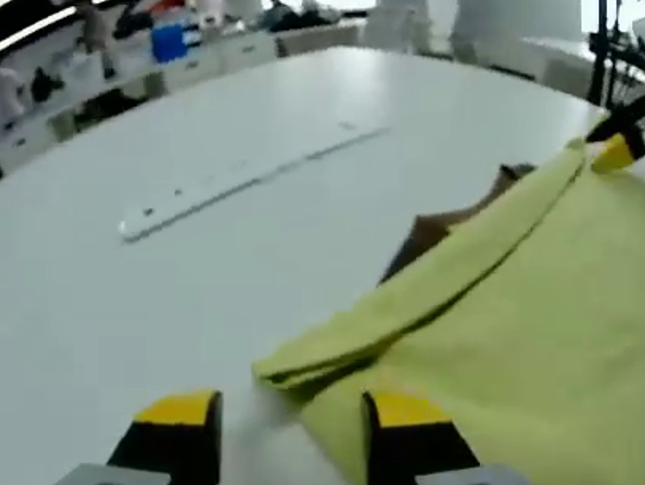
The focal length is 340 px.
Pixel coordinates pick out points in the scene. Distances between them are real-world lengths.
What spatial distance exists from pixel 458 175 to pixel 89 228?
13.33 inches

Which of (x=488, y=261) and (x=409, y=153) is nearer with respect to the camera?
(x=488, y=261)

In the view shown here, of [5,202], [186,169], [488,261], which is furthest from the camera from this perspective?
[5,202]

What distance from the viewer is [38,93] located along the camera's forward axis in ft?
12.151

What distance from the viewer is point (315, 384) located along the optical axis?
0.136 m

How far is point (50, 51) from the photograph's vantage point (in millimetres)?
3818

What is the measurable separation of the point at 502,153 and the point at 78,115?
475.1 cm

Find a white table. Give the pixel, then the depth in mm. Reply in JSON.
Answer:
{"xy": [86, 307], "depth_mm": 187}

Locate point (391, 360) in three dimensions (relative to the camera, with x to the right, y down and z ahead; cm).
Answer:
(3.1, 5.1, 13.9)

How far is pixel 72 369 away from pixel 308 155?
268 mm

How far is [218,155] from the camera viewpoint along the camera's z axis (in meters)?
0.350

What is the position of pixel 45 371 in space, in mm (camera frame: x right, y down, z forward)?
(-169, 80, 145)

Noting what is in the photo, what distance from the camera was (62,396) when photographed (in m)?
0.133

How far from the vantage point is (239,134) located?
0.392 m

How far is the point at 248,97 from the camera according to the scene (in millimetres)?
536

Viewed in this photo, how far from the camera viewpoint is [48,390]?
5.31 inches

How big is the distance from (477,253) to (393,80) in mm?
467

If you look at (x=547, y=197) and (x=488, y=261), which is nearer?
(x=488, y=261)
